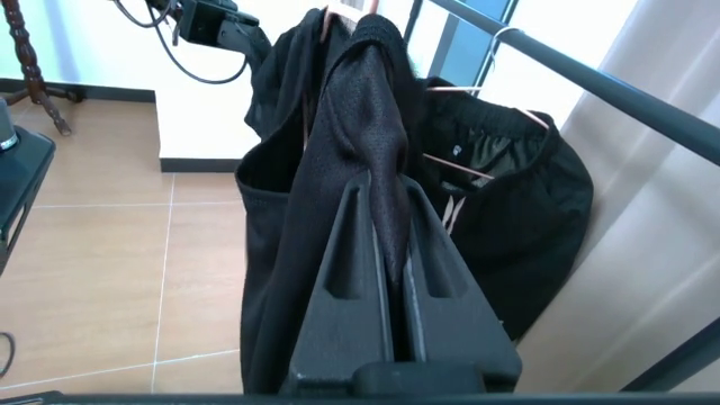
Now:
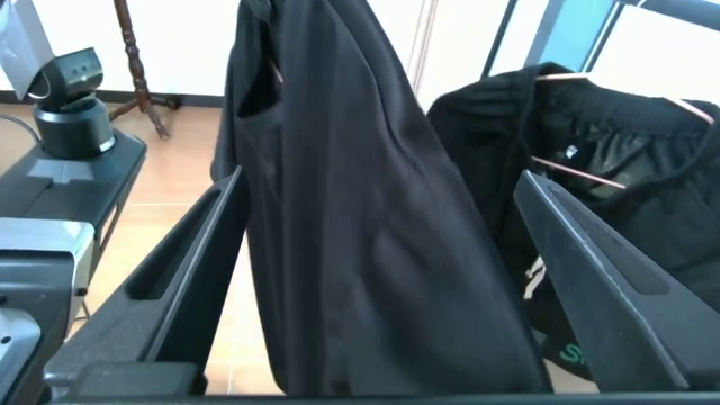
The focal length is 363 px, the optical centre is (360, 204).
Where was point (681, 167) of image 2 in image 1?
[529, 163]
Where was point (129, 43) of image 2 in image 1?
[16, 25]
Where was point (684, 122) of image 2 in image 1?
[531, 127]
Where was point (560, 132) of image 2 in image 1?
[448, 134]
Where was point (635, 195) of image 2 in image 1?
[500, 185]
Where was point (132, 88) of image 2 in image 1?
[20, 76]
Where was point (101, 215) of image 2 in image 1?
[7, 217]
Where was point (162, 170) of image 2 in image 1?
[63, 169]
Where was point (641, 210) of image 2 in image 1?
[506, 198]
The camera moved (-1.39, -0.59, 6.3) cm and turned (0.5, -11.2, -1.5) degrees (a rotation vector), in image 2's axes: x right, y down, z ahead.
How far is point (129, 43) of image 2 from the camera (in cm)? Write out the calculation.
Match in image 1: (16, 25)
Lens distortion: small
Without the rotation = (16, 25) rotated by (-0.5, 11.2, 1.5) degrees = (136, 47)
Shift in x = 136 - 129 = 7 px, too small to triangulate
Depth by eye ≈ 168.1 cm
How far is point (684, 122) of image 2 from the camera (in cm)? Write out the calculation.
Match in image 1: (531, 127)
Lens distortion: small
Without the rotation = (531, 127) rotated by (-0.5, 11.2, 1.5) degrees = (630, 127)
Shift in x = 630 - 684 = -54 px
Pixels from centre = 630 - 360 = 270 px
Depth = (focal length * move right - pixels from centre * move ahead) / shift = (363 * (-1.39) - 270 * 6.3) / (-54) = (-504.57 - 1701) / (-54) = -2205.57 / (-54) = 40.8 cm
